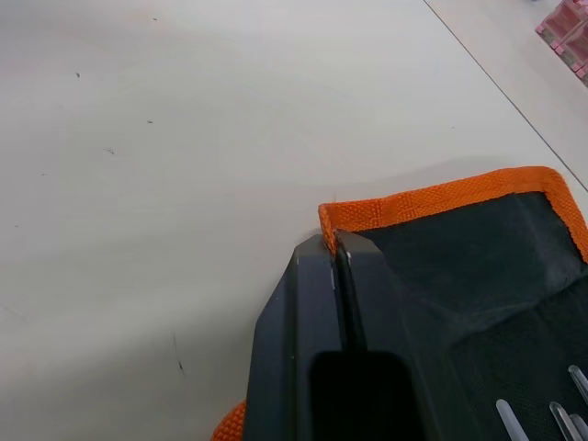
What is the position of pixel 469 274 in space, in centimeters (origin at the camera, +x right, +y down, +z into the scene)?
(5.6, 1.8, 11.3)

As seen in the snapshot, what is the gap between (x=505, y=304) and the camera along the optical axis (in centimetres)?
11.4

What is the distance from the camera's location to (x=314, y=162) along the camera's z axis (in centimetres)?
13.0

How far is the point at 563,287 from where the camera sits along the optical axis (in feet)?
0.416

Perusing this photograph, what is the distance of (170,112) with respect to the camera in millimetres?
123

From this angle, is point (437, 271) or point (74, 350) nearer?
point (74, 350)

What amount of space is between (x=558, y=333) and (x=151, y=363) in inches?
4.99

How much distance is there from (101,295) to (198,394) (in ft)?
0.113

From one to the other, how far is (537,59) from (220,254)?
30.3 centimetres

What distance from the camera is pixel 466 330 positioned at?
0.106 meters

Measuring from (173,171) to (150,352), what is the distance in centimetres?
5.4

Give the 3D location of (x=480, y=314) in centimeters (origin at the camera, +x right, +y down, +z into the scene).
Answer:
(5.8, 3.0, 11.0)

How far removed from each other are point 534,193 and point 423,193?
6.6 cm

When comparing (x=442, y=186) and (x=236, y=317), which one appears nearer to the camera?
(x=236, y=317)

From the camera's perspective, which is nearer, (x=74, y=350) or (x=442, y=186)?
(x=74, y=350)

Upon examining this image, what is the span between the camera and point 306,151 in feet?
0.435

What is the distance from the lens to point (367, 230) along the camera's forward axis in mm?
115

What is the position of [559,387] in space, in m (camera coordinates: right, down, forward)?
(0.083, 0.053, 0.110)

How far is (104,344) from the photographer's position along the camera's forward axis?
8.4 cm

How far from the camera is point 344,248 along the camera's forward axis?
0.077 metres

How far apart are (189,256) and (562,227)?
14.1cm
